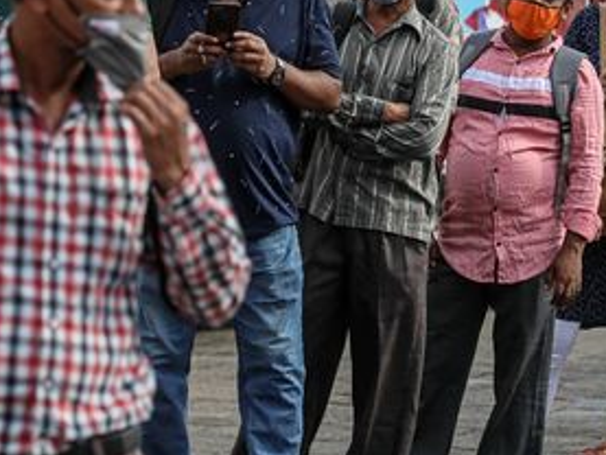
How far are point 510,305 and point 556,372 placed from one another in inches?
36.8

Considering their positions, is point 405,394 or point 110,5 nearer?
point 110,5

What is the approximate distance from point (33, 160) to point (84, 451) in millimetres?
440

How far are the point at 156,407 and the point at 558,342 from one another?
249 centimetres

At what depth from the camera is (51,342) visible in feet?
26.3

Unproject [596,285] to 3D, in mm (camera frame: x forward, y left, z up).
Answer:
(16975, -897, -178)

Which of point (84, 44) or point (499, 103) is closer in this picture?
point (84, 44)

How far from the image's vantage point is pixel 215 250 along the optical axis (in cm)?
847

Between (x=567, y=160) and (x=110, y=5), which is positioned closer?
(x=110, y=5)

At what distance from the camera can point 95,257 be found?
8130 millimetres

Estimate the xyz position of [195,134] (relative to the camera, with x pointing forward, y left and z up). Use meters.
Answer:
(8.38, 0.16, 0.14)

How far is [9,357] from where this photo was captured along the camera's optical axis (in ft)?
26.2

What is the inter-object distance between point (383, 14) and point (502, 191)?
638 mm

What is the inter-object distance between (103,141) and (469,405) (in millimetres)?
15582

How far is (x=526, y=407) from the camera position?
16.2 meters

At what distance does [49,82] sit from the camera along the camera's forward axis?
8.19 metres

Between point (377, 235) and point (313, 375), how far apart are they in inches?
24.8

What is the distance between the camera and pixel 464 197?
1600 cm

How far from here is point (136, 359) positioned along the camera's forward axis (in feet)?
27.5

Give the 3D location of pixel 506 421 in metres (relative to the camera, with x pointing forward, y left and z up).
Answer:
(16.26, -0.60, -0.57)

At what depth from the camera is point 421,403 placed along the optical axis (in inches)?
644
